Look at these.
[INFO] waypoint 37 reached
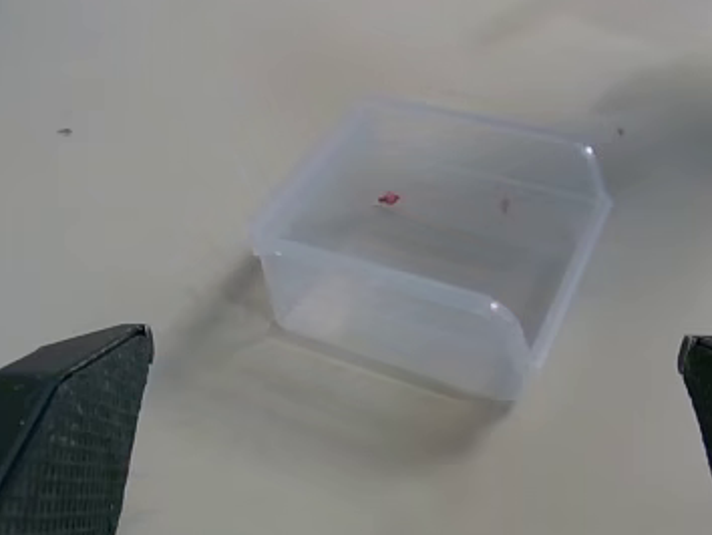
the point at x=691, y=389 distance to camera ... 10.2 cm
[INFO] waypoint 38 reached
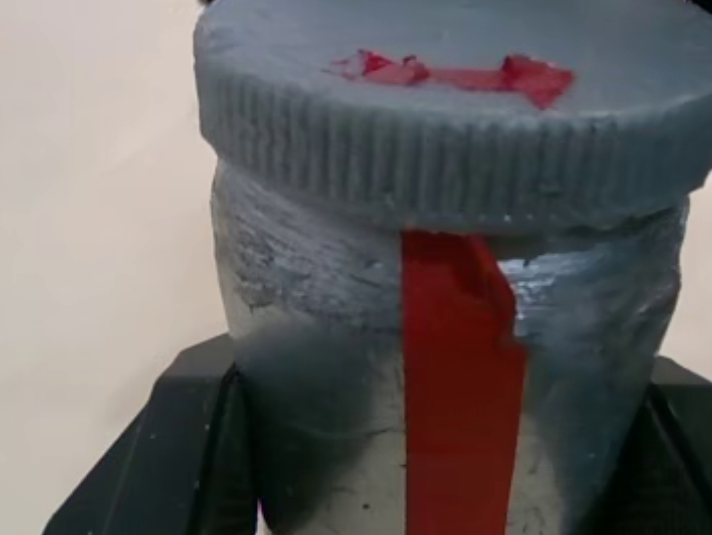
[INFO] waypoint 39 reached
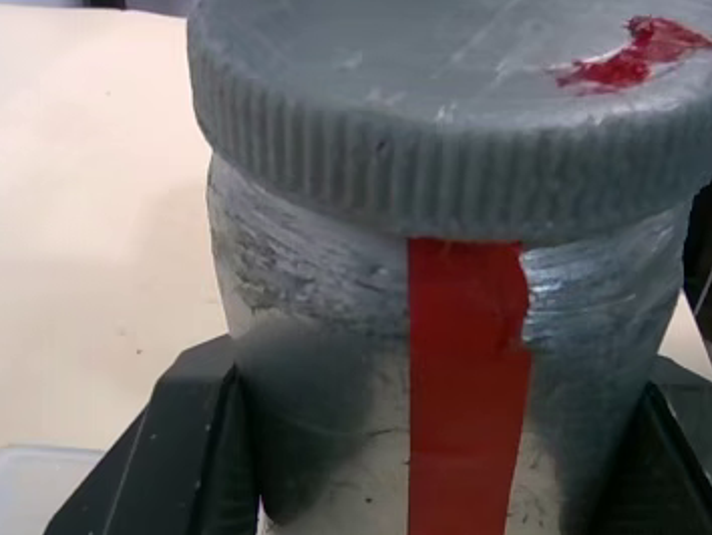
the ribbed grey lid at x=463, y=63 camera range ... 6.2 cm
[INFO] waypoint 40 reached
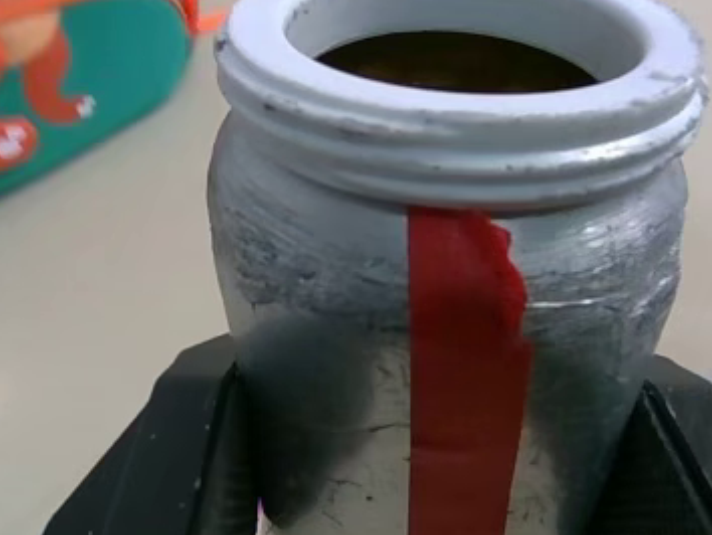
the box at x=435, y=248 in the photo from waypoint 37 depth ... 32.3 cm
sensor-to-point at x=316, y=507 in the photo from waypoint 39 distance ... 7.7 cm
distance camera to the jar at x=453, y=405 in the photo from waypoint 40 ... 6.5 cm
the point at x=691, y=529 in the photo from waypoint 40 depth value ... 6.4 cm
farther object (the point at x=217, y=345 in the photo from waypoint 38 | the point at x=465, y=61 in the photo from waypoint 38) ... the point at x=217, y=345 in the photo from waypoint 38
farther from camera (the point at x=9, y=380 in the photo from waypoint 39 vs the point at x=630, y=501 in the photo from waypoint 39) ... the point at x=9, y=380 in the photo from waypoint 39
